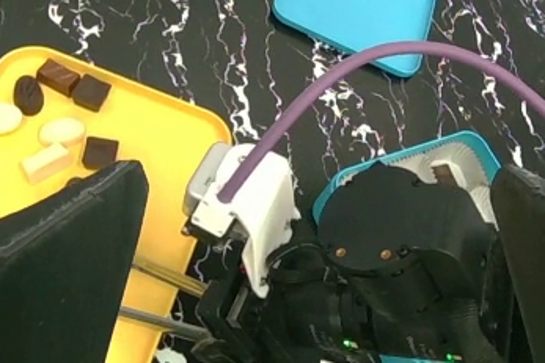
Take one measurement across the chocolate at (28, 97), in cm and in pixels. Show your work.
Actual size ≈ 3.5 cm
Edge pixels: (28, 76), (28, 115)
Size in the image = 115 - 76 = 39 px
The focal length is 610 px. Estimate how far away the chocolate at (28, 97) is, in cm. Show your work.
Depth = focal length × actual size / size in the image = 610 × 3.5 / 39 = 54.7 cm
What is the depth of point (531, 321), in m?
0.127
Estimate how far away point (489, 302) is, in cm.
28.6
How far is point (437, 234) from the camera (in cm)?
26.2
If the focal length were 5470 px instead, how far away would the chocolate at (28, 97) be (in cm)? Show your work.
Depth = focal length × actual size / size in the image = 5470 × 3.5 / 39 = 490.9 cm
